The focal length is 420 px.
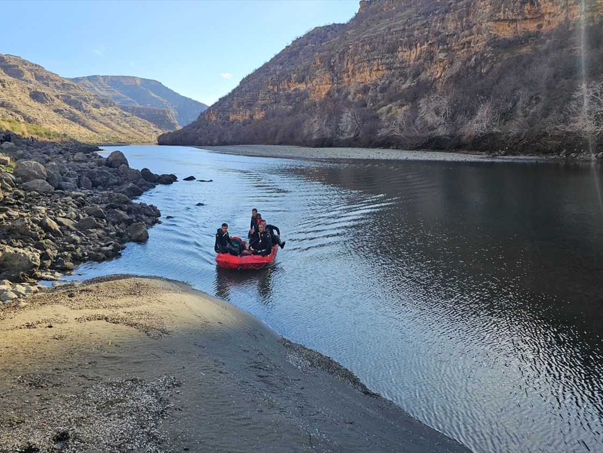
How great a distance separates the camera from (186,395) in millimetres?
4343

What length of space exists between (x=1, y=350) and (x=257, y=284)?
6700 millimetres

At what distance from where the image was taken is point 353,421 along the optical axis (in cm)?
465

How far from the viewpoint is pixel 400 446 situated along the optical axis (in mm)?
4441

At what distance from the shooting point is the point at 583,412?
5620 millimetres

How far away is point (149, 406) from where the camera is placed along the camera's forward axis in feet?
13.2

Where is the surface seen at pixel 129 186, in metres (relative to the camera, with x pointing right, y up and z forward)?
(-9.98, 2.29, 24.71)

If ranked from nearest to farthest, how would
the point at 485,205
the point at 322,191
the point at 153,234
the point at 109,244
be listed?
the point at 109,244, the point at 153,234, the point at 485,205, the point at 322,191

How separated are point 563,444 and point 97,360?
557cm

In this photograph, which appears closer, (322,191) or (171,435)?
(171,435)

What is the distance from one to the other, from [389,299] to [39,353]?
22.6ft

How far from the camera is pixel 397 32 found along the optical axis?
3077 inches

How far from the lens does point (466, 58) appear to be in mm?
59760

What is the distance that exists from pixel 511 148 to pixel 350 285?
3779 centimetres

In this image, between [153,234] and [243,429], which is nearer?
[243,429]

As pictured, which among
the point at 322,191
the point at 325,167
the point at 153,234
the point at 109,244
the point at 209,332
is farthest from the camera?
the point at 325,167

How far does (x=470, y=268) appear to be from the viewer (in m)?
11.4

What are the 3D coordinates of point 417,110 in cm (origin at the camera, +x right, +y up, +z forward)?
(1593, 1587, 5788)

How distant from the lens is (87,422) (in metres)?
3.66

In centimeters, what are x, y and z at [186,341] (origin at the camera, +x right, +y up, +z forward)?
(-159, -159, 588)

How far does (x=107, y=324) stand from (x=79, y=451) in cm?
281

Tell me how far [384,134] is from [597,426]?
5470 centimetres

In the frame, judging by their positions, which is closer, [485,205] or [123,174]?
[485,205]
